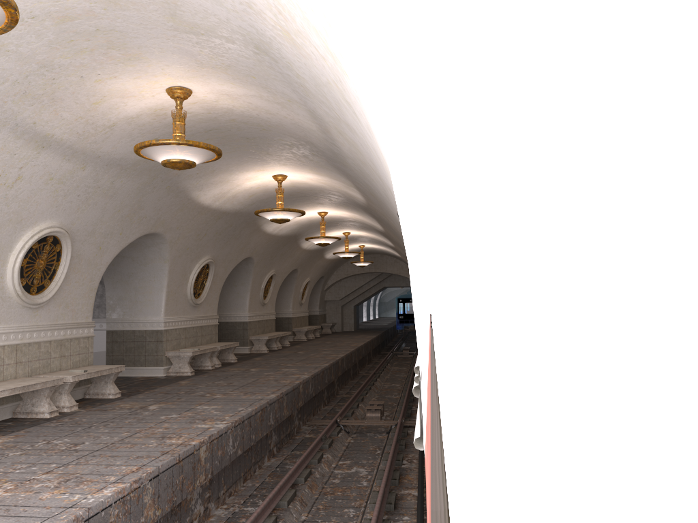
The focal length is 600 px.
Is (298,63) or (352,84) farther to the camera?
(298,63)

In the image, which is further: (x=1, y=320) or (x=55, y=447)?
(x=1, y=320)

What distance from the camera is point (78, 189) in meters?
8.52

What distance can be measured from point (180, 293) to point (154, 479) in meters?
8.55

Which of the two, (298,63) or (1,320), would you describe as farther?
(1,320)

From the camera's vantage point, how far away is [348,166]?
8713mm

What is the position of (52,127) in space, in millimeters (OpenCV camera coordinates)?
(-3476, -1572, 7094)

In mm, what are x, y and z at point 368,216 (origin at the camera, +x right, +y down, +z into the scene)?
(500, -1148, 15544)

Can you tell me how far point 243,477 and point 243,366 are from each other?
20.9 feet

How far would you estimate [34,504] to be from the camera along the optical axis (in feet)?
14.6

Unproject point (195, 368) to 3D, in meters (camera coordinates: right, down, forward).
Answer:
(-3.54, 2.48, 13.99)

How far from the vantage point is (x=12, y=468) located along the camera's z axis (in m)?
5.47

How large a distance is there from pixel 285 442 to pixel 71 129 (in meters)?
6.32

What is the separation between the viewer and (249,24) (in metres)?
4.54

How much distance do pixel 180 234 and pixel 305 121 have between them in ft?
19.7

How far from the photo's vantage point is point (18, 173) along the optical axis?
731 centimetres

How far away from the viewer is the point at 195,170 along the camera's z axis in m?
10.4

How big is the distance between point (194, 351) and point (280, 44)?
9.52 m

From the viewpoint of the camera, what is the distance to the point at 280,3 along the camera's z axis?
3367mm

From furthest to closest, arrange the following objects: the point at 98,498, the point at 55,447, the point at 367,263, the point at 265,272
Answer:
the point at 367,263 → the point at 265,272 → the point at 55,447 → the point at 98,498

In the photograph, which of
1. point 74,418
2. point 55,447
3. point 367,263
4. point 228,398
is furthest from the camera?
point 367,263

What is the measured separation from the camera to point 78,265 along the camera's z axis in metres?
9.48

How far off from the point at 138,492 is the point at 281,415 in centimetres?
491
